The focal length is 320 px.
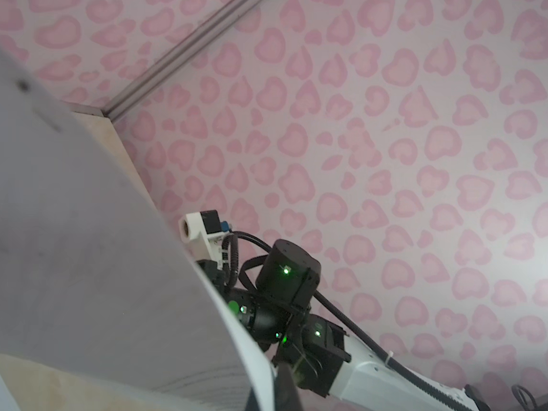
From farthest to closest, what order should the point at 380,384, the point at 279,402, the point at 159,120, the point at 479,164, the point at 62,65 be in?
1. the point at 159,120
2. the point at 479,164
3. the point at 62,65
4. the point at 380,384
5. the point at 279,402

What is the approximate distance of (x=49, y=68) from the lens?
0.568 metres

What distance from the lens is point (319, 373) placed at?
0.384 meters

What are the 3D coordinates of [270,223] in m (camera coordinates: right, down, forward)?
(-0.009, 0.041, 0.776)

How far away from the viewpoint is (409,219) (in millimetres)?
706

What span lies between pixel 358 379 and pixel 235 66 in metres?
0.635

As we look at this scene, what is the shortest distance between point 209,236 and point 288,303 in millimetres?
126

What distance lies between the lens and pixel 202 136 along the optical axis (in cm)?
77.7

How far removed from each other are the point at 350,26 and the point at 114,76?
20.41 inches

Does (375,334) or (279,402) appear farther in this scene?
(375,334)

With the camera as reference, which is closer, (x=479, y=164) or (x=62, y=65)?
(x=62, y=65)

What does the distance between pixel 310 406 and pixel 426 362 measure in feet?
0.980

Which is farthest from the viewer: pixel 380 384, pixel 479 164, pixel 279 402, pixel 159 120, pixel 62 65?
pixel 159 120

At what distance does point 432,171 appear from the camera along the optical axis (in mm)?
682

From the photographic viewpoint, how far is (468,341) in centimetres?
71.1

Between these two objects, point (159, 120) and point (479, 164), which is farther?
point (159, 120)

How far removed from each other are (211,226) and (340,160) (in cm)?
40.1

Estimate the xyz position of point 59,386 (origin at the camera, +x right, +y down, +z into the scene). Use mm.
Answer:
(-267, 211, 400)

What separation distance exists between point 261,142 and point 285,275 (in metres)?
0.427

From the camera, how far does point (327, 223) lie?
0.748m

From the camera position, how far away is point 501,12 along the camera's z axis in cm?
61.4

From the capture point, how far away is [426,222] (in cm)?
69.9

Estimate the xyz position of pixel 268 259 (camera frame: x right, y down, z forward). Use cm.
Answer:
(-0.7, 6.2, 39.4)
